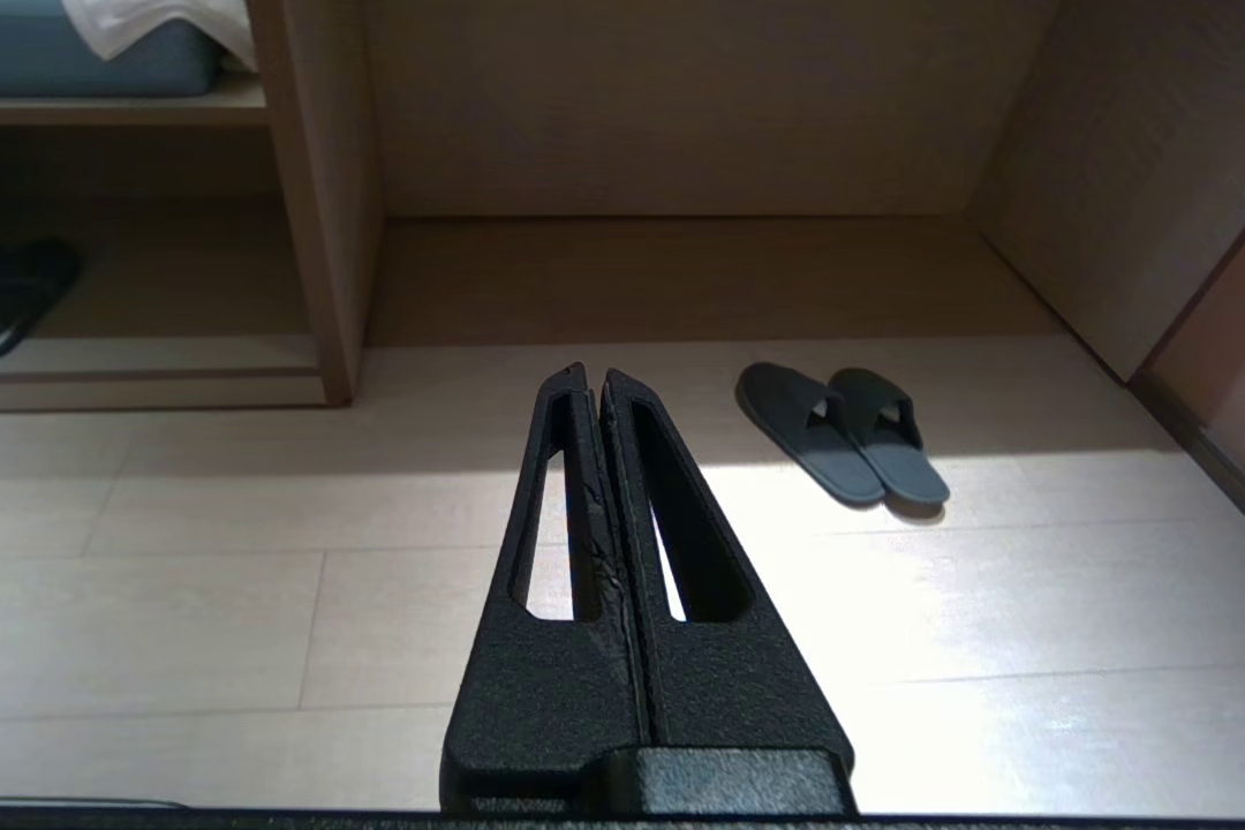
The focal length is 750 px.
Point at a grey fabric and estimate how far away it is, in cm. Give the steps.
Position in the image: (778, 395)
Opposite edges: (750, 367), (883, 491)
Size in the image = √((883 - 750)² + (491 - 367)²) = 182 px
Actual size ≈ 25.9 cm
Distance = focal length × actual size / size in the image = 750 × 25.9 / 182 = 106.7 cm
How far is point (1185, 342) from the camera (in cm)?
104.1
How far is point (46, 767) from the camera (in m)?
0.698
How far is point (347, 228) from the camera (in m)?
1.033
